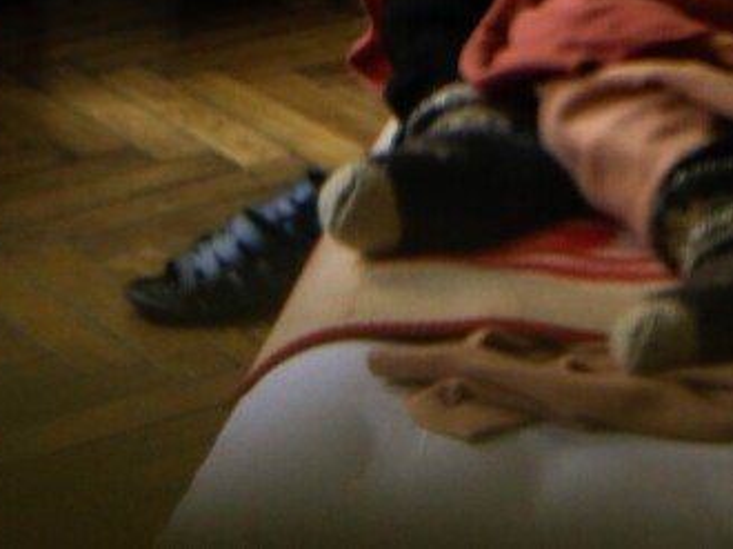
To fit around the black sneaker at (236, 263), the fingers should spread 0.11 m.
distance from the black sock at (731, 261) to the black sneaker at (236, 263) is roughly 0.57 m
